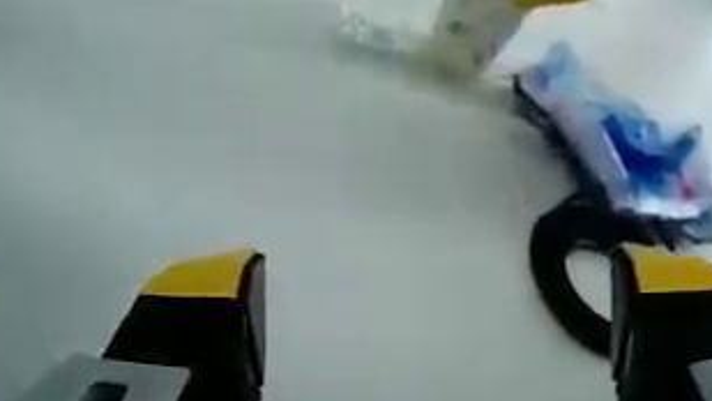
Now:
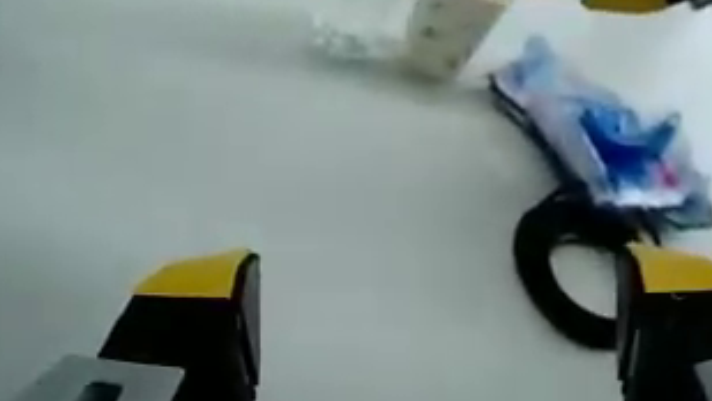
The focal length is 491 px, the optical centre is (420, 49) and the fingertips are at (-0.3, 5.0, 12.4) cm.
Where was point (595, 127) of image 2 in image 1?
[618, 133]
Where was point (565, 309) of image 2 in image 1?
[581, 316]
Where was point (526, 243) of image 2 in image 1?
[542, 246]
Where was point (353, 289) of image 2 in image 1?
[365, 282]
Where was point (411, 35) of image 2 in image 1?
[438, 29]
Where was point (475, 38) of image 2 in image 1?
[501, 36]
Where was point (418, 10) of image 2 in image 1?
[446, 3]
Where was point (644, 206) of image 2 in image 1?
[662, 216]
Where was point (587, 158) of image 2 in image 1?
[608, 162]
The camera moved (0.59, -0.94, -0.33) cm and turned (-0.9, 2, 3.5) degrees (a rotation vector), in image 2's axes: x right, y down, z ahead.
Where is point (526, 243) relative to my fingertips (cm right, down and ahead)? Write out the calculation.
In image 1: (542, 246)
Lens distortion: too large to triangulate
Depth ~ 26.2 cm
Right of the camera ~ 6.1 cm
Down from the camera ~ 11.1 cm
Offset = (right, down, depth) - fingertips = (6.1, 11.1, 26.2) - (-0.3, 5.0, 12.4) = (6.4, 6.1, 13.8) cm
Is that point where the fingertips would close? no
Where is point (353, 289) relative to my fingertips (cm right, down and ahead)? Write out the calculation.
In image 1: (365, 282)
Lens distortion: too large to triangulate
Depth ~ 20.5 cm
Right of the camera ~ -3.1 cm
Down from the camera ~ 11.0 cm
Offset = (right, down, depth) - fingertips = (-3.1, 11.0, 20.5) - (-0.3, 5.0, 12.4) = (-2.8, 6.0, 8.1) cm
Is that point where the fingertips would close? no
